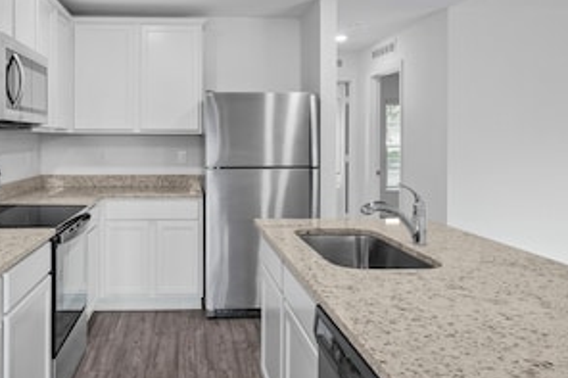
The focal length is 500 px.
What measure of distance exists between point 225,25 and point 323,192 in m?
1.86

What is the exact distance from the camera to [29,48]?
2761mm

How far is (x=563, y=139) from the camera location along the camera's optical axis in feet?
16.3

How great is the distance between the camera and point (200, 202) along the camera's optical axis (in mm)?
4032

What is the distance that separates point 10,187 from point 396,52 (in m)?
4.35

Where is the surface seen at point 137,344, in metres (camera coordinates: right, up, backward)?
(-0.99, -1.03, -3.28)

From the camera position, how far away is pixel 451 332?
1.13m

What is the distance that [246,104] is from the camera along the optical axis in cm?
390

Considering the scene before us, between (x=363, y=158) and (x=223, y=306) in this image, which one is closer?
(x=223, y=306)

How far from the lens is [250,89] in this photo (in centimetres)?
476

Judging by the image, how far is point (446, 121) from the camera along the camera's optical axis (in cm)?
486

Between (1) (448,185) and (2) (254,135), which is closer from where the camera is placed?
(2) (254,135)

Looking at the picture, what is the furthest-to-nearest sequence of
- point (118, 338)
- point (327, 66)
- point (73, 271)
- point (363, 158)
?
point (363, 158) > point (327, 66) > point (118, 338) > point (73, 271)

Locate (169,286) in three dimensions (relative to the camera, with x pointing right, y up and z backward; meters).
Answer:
(-0.94, -0.78, -4.00)

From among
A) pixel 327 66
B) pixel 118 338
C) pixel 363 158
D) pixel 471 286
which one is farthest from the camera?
pixel 363 158

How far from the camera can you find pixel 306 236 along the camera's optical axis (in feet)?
7.59

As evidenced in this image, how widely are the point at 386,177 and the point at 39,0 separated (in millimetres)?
4651

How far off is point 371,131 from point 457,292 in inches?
214

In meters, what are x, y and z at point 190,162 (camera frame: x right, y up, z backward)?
(-0.89, 0.26, -4.59)

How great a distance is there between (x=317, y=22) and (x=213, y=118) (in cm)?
122

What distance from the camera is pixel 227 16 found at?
4.59 meters

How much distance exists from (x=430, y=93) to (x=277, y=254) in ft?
11.6

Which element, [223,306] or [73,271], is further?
[223,306]
